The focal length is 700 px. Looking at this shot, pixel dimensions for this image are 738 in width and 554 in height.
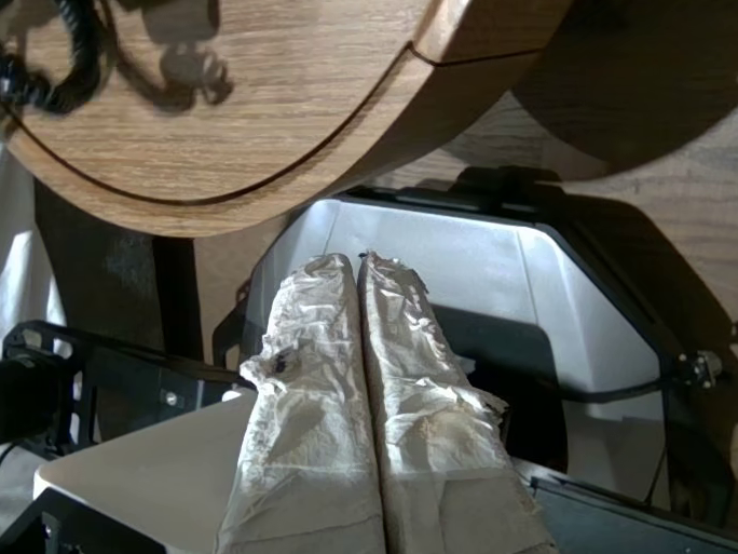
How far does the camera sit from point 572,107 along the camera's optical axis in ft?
2.84

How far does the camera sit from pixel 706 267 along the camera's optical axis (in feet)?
2.77

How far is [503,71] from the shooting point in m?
0.38

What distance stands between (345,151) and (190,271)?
36.10 inches

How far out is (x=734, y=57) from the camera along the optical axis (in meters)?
0.78

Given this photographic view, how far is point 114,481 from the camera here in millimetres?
389

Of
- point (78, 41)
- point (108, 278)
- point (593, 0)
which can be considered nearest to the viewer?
point (78, 41)

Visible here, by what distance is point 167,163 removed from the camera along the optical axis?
376mm

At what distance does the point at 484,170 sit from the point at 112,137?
0.61m

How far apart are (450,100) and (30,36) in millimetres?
243

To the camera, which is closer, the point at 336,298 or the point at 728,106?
the point at 336,298

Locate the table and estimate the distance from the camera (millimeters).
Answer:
(277,102), 330 millimeters

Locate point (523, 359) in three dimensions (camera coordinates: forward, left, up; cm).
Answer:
(68.6, -14.8, -8.1)

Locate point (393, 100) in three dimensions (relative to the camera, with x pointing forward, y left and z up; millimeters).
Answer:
(298, -9, 73)

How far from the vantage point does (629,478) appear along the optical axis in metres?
0.66

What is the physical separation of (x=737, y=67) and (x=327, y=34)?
629mm

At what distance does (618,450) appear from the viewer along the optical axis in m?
0.67

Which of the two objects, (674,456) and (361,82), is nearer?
(361,82)
